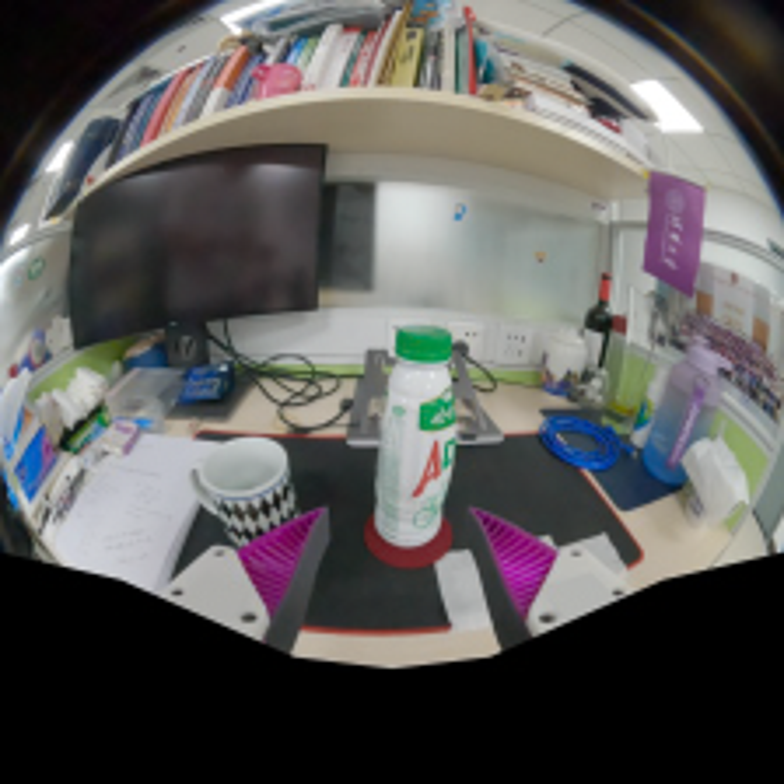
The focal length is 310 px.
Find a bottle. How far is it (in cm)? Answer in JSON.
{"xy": [418, 449], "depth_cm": 23.0}
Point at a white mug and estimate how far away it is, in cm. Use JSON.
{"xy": [243, 474], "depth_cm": 27.0}
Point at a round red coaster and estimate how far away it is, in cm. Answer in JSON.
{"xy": [435, 547], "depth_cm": 29.0}
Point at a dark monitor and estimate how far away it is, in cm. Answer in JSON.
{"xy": [204, 239], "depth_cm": 45.3}
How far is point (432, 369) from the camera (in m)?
0.219
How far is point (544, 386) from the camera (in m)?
0.663
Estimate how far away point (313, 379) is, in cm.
65.3
